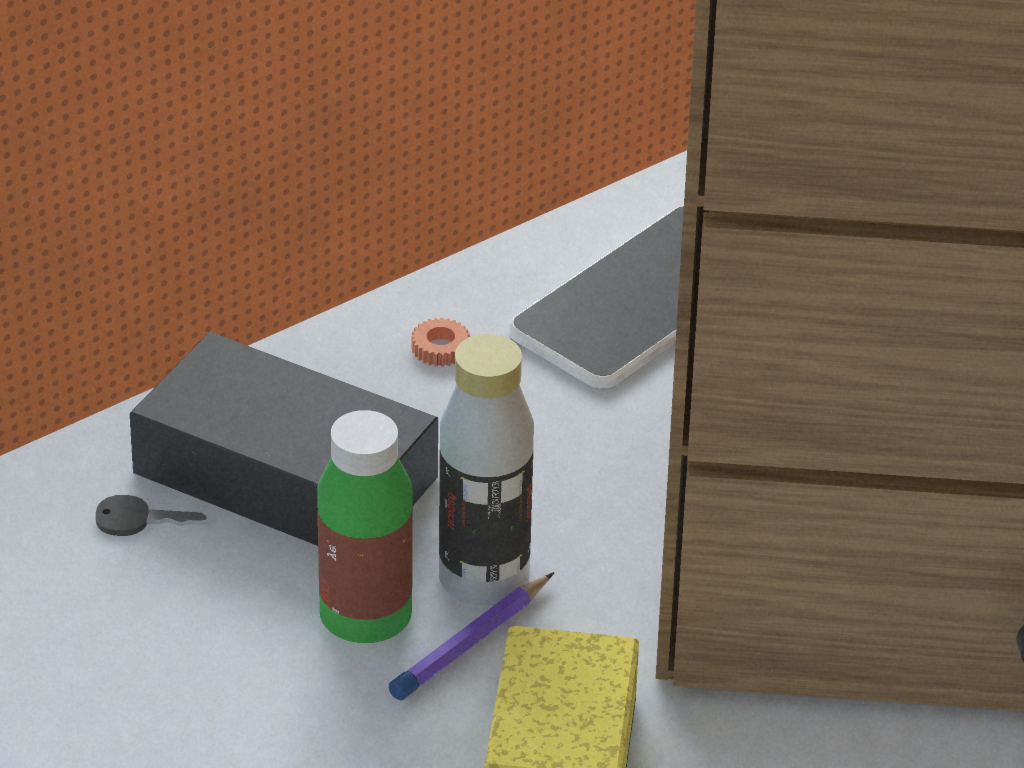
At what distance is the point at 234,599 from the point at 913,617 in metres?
0.320

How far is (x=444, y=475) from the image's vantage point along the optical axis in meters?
1.751

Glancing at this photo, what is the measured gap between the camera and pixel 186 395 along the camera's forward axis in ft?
6.029

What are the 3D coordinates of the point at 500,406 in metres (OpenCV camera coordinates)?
(-0.005, 0.010, 1.720)

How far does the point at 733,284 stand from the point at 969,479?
0.145 m

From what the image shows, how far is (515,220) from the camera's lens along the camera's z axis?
258.0 centimetres

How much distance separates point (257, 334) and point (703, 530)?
0.849m

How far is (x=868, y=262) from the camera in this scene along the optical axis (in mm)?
1573

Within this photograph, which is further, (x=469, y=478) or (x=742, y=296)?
(x=469, y=478)

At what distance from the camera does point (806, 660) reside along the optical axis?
5.646ft

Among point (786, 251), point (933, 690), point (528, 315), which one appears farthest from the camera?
point (528, 315)

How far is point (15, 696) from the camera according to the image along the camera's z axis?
5.695ft

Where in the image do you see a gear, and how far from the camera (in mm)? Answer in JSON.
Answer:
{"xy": [434, 333], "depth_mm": 1933}

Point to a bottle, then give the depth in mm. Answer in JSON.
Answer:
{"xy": [485, 474], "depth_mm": 1735}

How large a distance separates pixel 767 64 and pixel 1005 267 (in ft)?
0.457

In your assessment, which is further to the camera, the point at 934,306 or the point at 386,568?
the point at 386,568

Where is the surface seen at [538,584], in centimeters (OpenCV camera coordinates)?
(1.2, 9.4, 178.8)

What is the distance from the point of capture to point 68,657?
175.6cm

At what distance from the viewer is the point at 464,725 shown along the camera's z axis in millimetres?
1727
